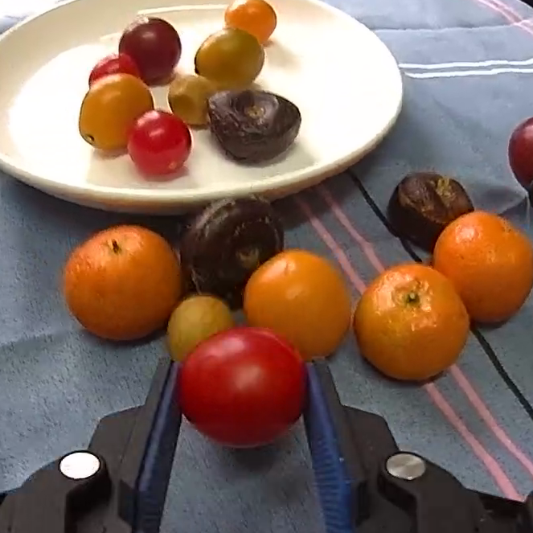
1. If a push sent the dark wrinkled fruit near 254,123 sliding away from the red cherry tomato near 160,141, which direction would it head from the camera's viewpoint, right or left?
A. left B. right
B.
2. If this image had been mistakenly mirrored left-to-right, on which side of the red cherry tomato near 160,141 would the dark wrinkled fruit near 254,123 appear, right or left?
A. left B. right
A.
